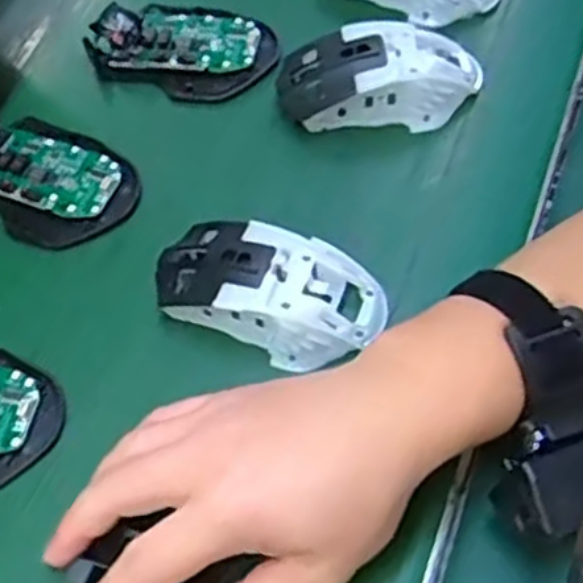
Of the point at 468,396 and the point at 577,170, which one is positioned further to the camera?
the point at 577,170

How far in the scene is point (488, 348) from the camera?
34.8 cm

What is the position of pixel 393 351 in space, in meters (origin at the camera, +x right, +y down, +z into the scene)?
(0.042, 0.025, 0.361)

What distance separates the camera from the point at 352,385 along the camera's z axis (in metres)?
0.351

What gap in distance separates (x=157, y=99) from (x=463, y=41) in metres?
0.188

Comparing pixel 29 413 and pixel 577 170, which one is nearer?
pixel 29 413

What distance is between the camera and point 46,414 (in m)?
0.419

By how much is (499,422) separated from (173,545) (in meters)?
0.136

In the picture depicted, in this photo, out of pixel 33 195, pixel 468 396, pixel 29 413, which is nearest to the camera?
pixel 468 396

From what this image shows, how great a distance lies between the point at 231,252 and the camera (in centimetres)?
42.3

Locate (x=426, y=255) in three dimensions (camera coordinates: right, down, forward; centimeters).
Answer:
(8.4, -2.3, 54.3)

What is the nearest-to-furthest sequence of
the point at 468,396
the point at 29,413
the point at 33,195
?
the point at 468,396
the point at 29,413
the point at 33,195

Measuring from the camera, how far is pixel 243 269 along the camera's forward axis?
0.416m

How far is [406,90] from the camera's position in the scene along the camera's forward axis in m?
0.485

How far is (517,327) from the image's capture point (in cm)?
35.1

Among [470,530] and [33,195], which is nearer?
[470,530]

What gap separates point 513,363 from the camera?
0.345 m

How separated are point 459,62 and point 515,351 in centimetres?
22.1

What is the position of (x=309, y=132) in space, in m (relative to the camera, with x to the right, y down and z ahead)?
(0.010, -0.091, 0.501)

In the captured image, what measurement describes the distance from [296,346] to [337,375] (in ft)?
0.210

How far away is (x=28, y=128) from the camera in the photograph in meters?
0.507

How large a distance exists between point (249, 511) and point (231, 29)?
1.061ft
